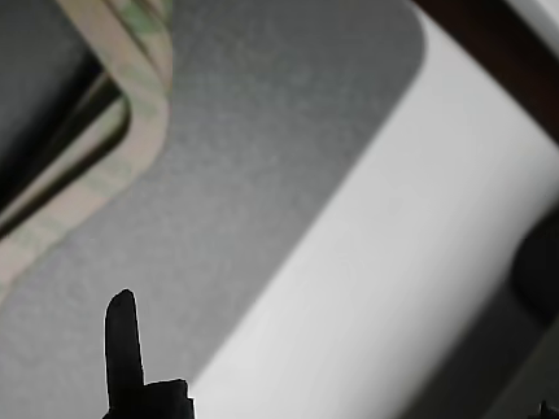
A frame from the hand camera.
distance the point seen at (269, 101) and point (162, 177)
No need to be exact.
about 4 centimetres
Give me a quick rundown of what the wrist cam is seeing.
A flat grey panel with a rounded corner fills much of the view, next to a plain white area. At the upper left there's a dark item with a beige border that has faint green markings. A black gripper finger pokes in at the bottom, and there are dark shapes along the right side.
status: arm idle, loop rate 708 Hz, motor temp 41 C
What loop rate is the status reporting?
708 Hz
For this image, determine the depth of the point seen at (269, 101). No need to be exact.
about 29 centimetres
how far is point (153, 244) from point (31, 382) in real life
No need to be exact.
about 6 centimetres
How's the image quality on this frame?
The scene is quite blurry and out of focus.
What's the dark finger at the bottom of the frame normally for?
Gripping and holding objects
